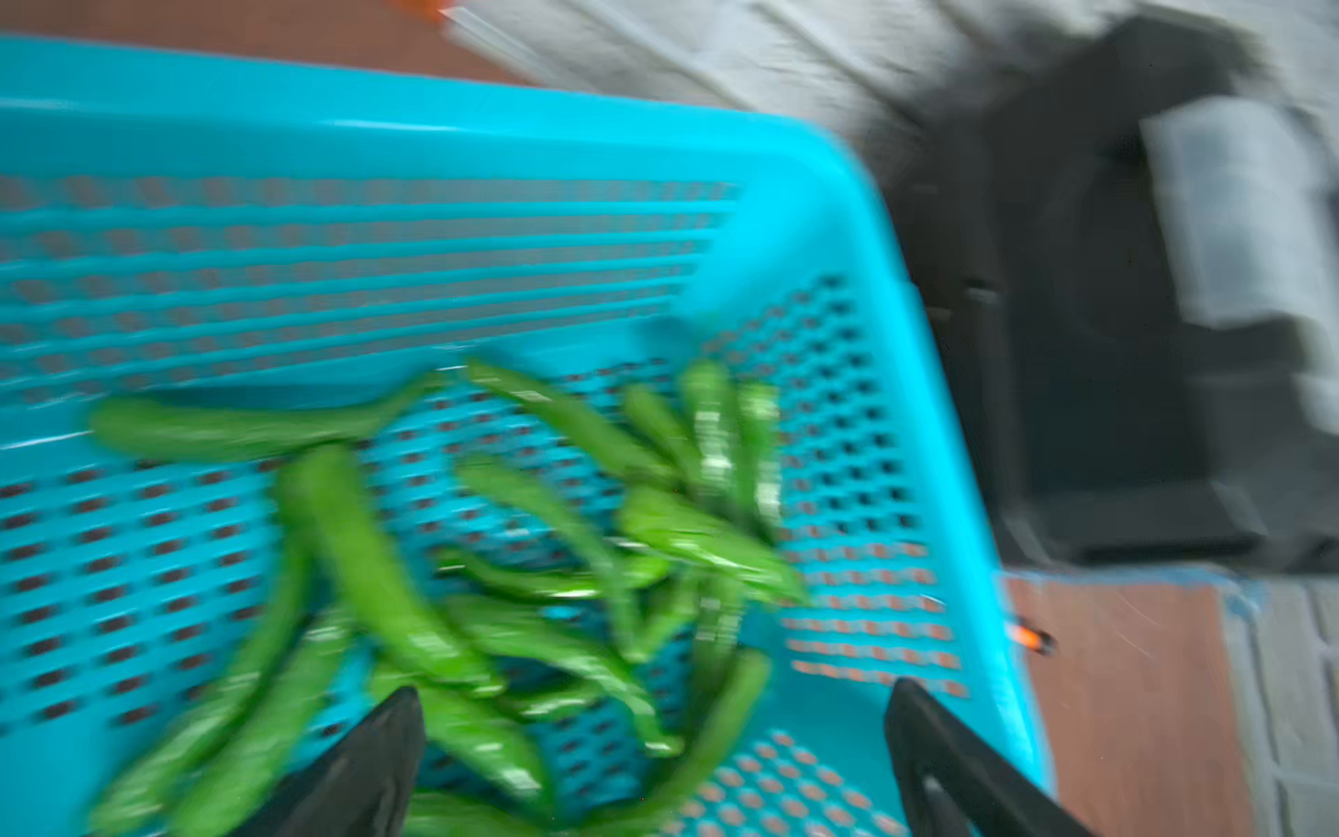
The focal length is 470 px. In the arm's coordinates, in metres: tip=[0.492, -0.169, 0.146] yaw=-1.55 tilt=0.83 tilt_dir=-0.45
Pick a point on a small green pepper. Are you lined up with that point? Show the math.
Small green pepper: pixel (504, 626)
Going straight down, the gripper lands at: (555, 628)
Offset right in the image: about -0.019 m
Offset up in the image: about 0.002 m
Image right, in the arm's axes = (cos(yaw), sin(yaw)) = (cos(-1.55), sin(-1.55)) = (0.021, -1.000)
Image up, in the arm's axes = (-sin(yaw), cos(yaw)) = (1.000, 0.021)
Move = offset right * image right + offset up * image up = -0.019 * (0.021, -1.000) + 0.002 * (1.000, 0.021) = (0.002, 0.019) m
New position = tip + move = (0.492, -0.169) + (0.002, 0.019) = (0.494, -0.150) m
Length of the move = sqrt(0.002^2 + 0.019^2) = 0.019 m
Lined up (within 0.02 m)? 0.019 < 0.02, so yes
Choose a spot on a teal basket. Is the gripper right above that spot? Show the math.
Teal basket: pixel (272, 234)
Going straight down, the gripper lands at: (555, 628)
Offset right in the image: about -0.091 m
Offset up in the image: about 0.101 m
Image right, in the arm's axes = (cos(yaw), sin(yaw)) = (cos(-1.55), sin(-1.55)) = (0.021, -1.000)
Image up, in the arm's axes = (-sin(yaw), cos(yaw)) = (1.000, 0.021)
Move = offset right * image right + offset up * image up = -0.091 * (0.021, -1.000) + 0.101 * (1.000, 0.021) = (0.099, 0.093) m
New position = tip + move = (0.492, -0.169) + (0.099, 0.093) = (0.591, -0.076) m
Length of the move = sqrt(0.099^2 + 0.093^2) = 0.136 m
Lined up (within 0.02 m)? 0.136 >= 0.02, so no
